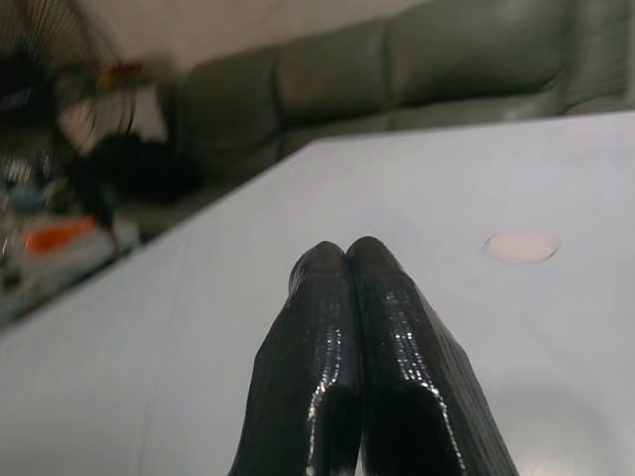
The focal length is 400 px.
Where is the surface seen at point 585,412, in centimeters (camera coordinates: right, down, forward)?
(12.1, 8.1, 17.8)

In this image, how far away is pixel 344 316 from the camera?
0.214ft

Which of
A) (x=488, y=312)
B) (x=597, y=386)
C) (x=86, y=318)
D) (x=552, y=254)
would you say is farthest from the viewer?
(x=86, y=318)

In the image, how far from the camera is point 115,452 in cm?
21.1

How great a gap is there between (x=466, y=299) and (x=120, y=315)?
0.278 meters

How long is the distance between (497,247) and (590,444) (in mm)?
171

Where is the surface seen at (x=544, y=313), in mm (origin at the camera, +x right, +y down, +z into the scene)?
(137, 49, 239)

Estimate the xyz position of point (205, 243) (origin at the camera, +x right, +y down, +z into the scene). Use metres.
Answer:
(-0.123, 0.012, 0.448)

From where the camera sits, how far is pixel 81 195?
1.012m

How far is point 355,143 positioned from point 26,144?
74.0cm

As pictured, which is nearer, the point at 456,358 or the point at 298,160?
the point at 456,358

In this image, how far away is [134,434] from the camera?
0.720 ft

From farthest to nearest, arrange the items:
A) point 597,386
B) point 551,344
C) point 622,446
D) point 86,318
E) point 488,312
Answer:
point 86,318 > point 488,312 > point 551,344 > point 597,386 > point 622,446

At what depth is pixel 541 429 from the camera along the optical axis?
0.574ft

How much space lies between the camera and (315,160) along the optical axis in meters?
0.747

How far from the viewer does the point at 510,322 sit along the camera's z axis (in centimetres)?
23.8

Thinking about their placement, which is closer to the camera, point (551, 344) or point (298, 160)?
point (551, 344)

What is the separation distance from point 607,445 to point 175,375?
230 mm

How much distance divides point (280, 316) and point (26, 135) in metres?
1.069

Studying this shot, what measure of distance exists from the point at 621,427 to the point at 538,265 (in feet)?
0.433

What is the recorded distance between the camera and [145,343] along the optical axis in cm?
29.6

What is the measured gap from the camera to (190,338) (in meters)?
0.291

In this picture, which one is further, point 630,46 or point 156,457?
point 630,46
